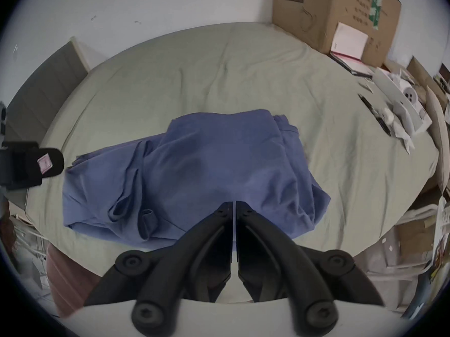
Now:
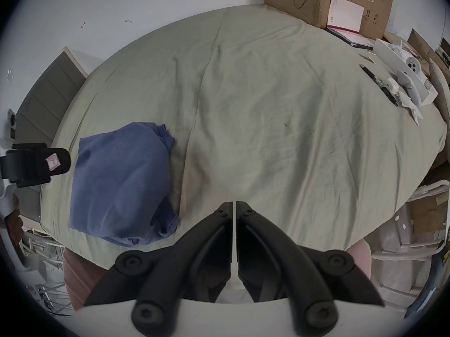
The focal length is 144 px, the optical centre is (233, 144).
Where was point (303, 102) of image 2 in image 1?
[302, 131]
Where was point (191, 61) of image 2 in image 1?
[197, 75]
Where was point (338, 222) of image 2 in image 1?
[326, 245]
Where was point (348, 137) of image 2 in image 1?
[341, 166]
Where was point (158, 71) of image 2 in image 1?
[163, 80]
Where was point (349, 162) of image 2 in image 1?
[340, 190]
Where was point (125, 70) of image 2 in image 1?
[129, 72]
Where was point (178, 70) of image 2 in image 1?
[183, 82]
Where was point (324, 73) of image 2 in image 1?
[324, 103]
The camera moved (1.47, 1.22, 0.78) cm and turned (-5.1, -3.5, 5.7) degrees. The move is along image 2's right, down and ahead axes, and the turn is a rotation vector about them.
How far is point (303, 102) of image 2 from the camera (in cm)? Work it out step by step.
In image 1: (302, 131)
Lens distortion: too large to triangulate
Depth by eye ≈ 20.4 cm
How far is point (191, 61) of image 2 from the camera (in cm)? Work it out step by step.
In image 1: (197, 75)
Lens distortion: too large to triangulate
Depth by eye ≈ 30.9 cm
